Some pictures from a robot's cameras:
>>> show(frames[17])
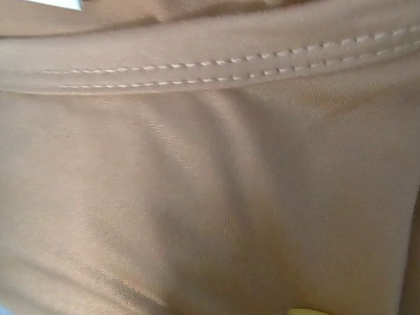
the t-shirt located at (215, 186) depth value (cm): 9.0
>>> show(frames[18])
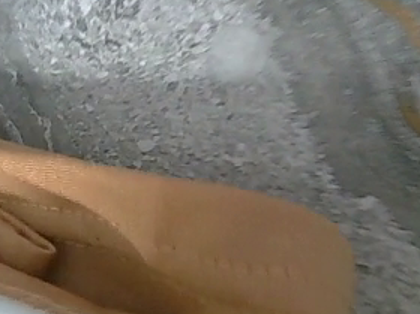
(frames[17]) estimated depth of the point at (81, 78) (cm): 10.0
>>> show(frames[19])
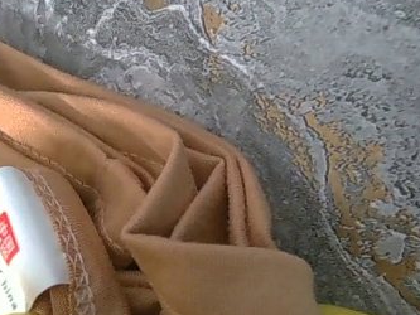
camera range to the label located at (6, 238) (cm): 8.5
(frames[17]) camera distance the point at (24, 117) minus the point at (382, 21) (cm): 4.3
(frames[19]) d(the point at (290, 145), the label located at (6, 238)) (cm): 5.5
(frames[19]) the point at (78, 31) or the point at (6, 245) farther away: point at (78, 31)
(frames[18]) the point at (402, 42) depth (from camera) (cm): 10.9
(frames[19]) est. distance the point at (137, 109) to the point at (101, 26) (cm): 2.5
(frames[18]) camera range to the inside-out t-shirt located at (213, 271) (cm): 9.8
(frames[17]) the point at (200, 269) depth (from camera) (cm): 9.5
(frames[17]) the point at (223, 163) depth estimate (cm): 8.8
